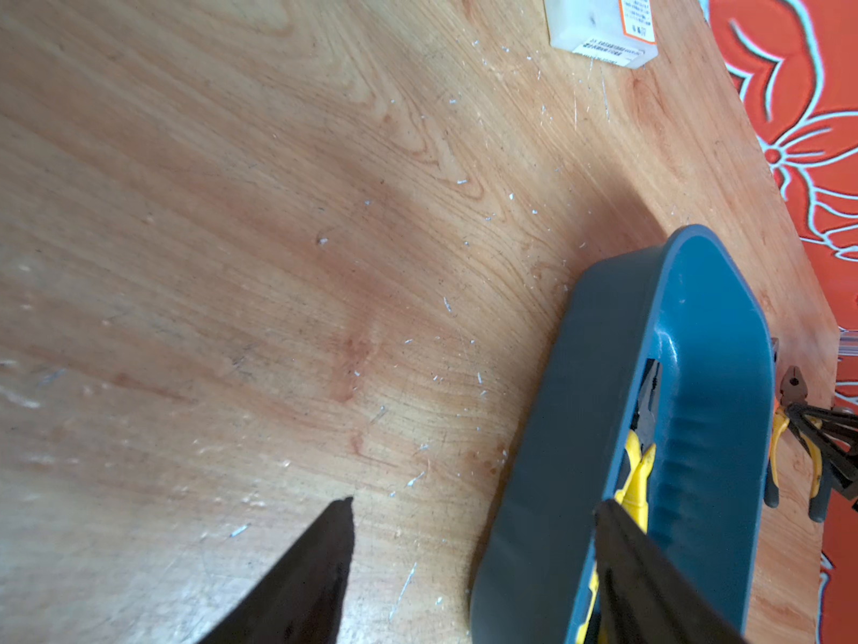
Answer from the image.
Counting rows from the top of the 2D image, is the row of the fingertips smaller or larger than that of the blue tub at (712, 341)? larger
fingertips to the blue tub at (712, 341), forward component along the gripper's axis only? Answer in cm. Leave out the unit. 16.5
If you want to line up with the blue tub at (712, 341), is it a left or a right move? right
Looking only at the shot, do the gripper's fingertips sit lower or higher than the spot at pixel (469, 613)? higher
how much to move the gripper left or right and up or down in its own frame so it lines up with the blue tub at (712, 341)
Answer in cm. right 17.9, down 4.9
